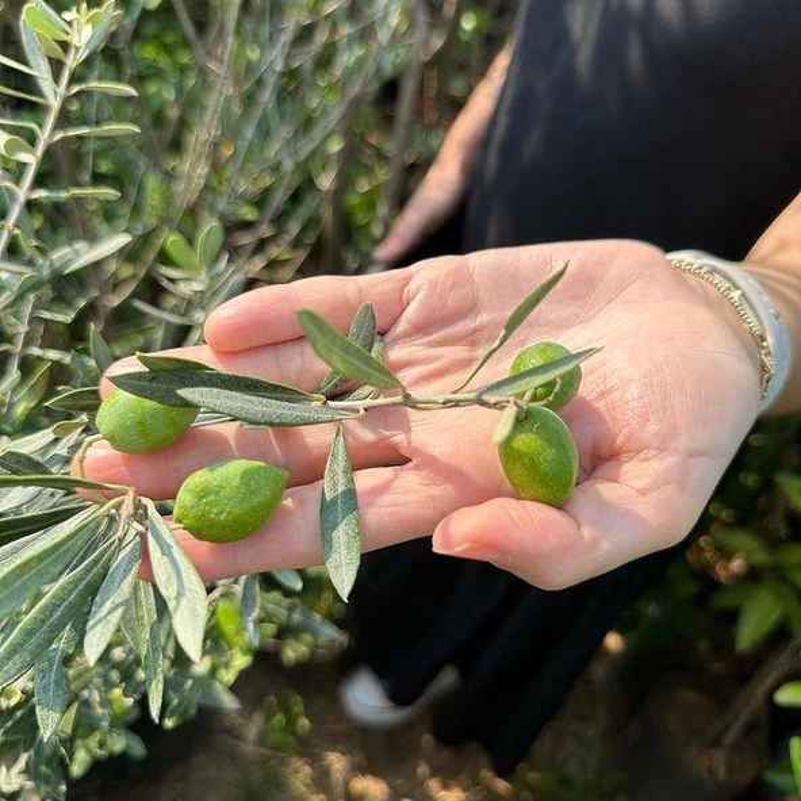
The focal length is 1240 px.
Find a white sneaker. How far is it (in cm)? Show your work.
Pixel: (378, 702)
Edge pixels: (340, 702), (458, 683)
Span in pixels = √((458 − 340)² + (702 − 683)²) = 120 px
Real span ≈ 11.0 cm
Depth = focal length × real span ÷ span in pixels = 1240 × 11.0 ÷ 120 = 113.7 cm
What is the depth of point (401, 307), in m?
0.79
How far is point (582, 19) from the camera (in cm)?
89.6
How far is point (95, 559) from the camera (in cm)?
60.9
